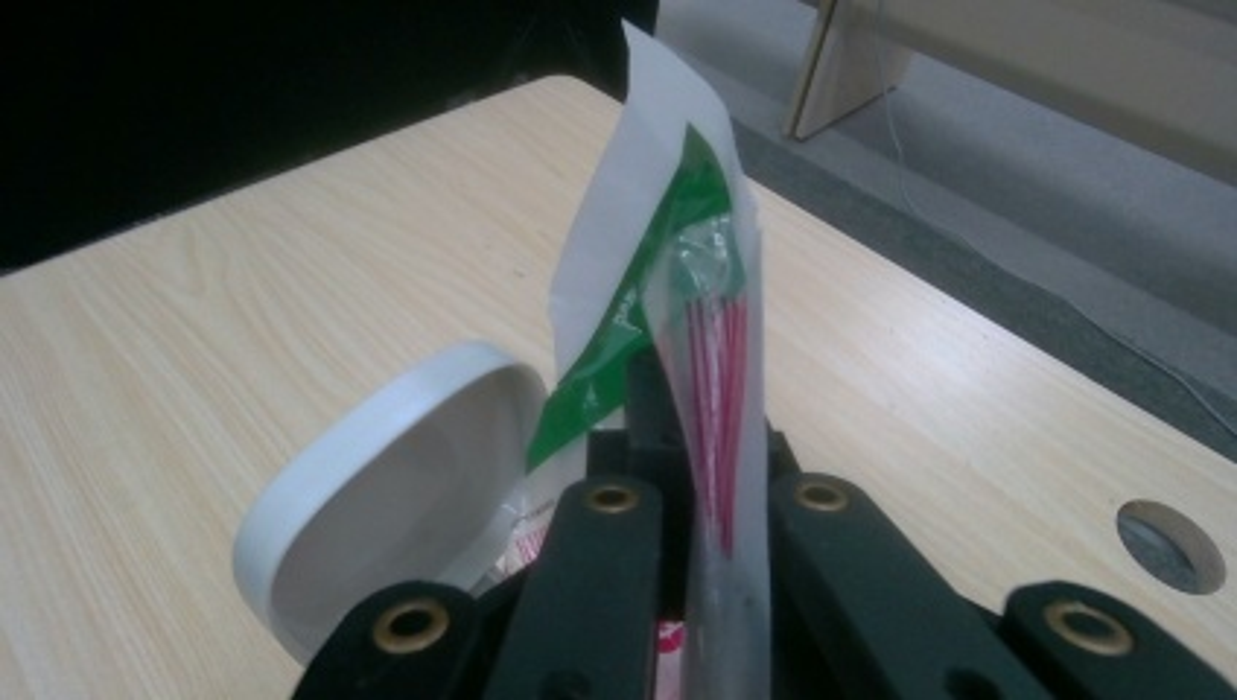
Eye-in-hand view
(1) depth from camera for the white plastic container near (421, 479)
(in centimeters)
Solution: Maybe 13.2 cm.
